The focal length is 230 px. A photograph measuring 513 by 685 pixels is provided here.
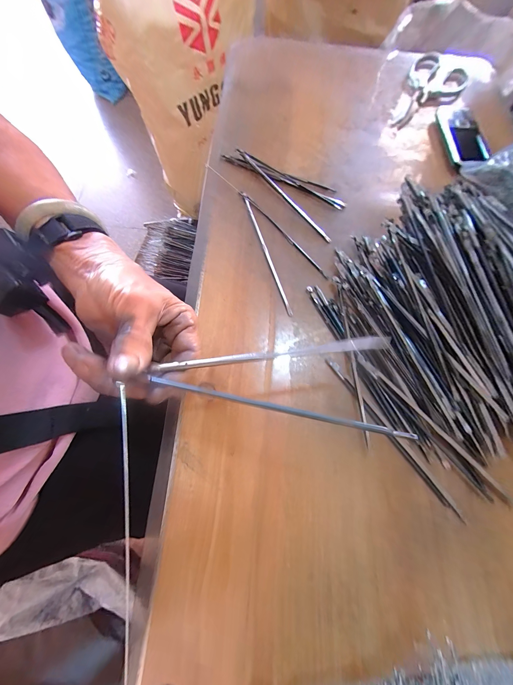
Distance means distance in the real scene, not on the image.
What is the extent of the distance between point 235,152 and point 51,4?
5.686 ft

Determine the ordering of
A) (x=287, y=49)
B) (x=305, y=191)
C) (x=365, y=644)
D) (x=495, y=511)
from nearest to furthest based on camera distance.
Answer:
(x=365, y=644) < (x=495, y=511) < (x=305, y=191) < (x=287, y=49)

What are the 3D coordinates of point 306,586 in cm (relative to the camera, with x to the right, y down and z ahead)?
(4.2, 20.3, 19.3)

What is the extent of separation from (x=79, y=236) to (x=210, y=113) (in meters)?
0.769

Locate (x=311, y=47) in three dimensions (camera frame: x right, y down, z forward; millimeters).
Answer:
(101, -546, 430)

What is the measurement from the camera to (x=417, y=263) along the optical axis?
0.244m

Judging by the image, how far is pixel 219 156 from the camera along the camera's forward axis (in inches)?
13.28

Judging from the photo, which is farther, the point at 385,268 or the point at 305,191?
the point at 305,191

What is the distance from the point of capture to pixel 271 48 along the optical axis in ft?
1.382

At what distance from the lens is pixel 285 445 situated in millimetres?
225

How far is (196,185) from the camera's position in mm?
766

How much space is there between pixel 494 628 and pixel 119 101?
6.801 ft

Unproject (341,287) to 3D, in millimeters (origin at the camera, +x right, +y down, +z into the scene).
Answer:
(97, -63, 267)

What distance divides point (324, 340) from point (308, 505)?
161 millimetres

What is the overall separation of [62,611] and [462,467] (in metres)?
0.561

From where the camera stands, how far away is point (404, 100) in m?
0.388

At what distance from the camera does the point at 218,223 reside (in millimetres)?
302

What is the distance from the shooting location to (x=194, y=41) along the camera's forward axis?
56.1cm

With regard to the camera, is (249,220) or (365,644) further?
(249,220)

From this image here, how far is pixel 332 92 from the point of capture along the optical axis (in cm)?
39.1

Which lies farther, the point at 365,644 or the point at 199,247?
the point at 199,247

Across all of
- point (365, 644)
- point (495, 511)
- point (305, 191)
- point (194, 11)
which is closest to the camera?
point (365, 644)

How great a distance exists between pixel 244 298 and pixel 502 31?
3.249 ft
